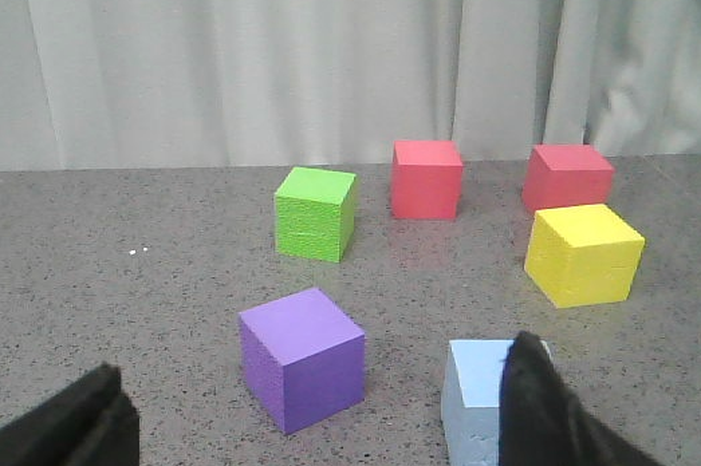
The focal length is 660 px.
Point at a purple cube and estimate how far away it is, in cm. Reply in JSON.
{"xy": [303, 347], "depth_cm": 39.6}
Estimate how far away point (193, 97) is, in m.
0.705
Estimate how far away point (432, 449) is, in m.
0.409
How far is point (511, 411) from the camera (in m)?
0.114
